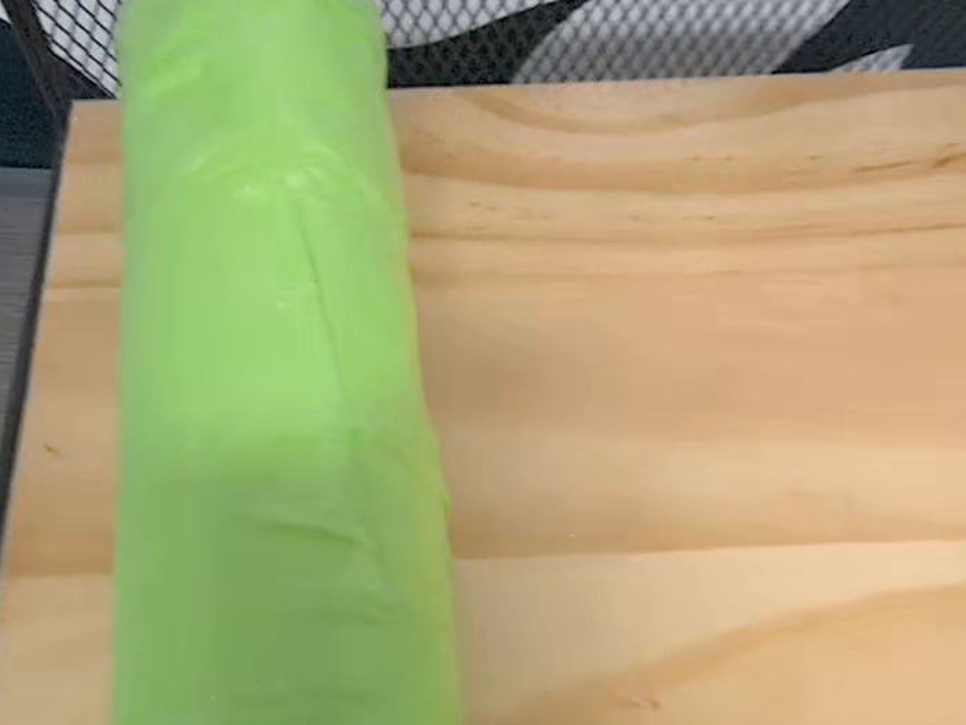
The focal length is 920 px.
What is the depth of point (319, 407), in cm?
14.0
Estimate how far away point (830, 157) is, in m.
0.211
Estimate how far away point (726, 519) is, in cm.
17.8
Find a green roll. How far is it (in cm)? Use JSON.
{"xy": [286, 587], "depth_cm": 13.0}
